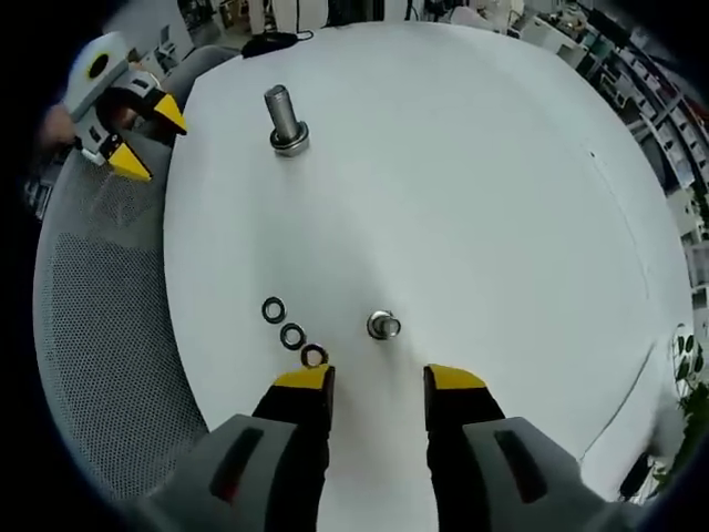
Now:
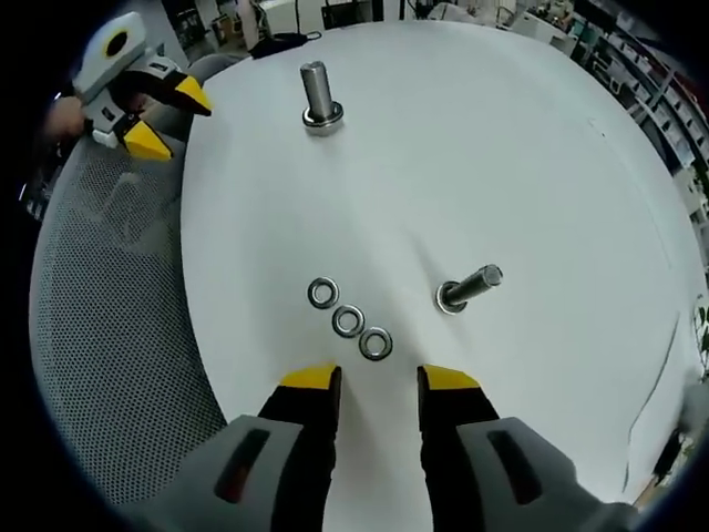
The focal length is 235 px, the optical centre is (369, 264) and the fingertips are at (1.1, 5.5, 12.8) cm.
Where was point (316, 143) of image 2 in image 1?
[282, 163]
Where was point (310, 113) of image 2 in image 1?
[278, 134]
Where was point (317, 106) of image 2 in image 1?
[282, 129]
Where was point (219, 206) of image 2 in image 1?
[195, 223]
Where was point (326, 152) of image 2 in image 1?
[291, 172]
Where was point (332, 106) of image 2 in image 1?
[298, 127]
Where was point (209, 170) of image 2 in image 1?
[189, 184]
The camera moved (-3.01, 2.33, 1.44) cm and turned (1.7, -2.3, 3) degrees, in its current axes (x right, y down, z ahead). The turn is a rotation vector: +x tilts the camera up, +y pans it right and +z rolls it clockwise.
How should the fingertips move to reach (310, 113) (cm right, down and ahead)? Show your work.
Match in image 1: (278, 134)
Lens distortion: too large to triangulate
Depth ≈ 16.6 cm
Right of the camera ≈ -5.0 cm
Down from the camera ≈ -12.9 cm
From the fingertips = (right, down, depth) − fingertips = (-5.0, -12.9, 16.6) − (1.1, 5.5, 12.8) = (-6.1, -18.4, 3.8) cm
Would closing now pinch that exact spot? no
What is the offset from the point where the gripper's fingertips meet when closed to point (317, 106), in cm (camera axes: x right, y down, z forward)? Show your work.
Match in image 1: (282, 129)
Lens distortion: too large to triangulate
Depth ≈ 15.6 cm
Right of the camera ≈ -4.3 cm
Down from the camera ≈ -12.8 cm
From the fingertips = (right, down, depth) − fingertips = (-4.3, -12.8, 15.6) − (1.1, 5.5, 12.8) = (-5.4, -18.3, 2.8) cm
Would closing now pinch that exact spot? no
